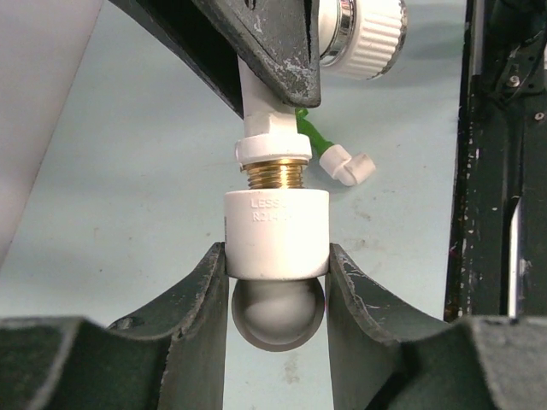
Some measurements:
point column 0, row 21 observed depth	25 inches
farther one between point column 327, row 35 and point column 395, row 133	point column 395, row 133
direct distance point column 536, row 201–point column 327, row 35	16 inches
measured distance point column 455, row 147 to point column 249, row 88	16 inches
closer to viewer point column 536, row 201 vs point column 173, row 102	point column 536, row 201
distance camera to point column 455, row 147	18 inches
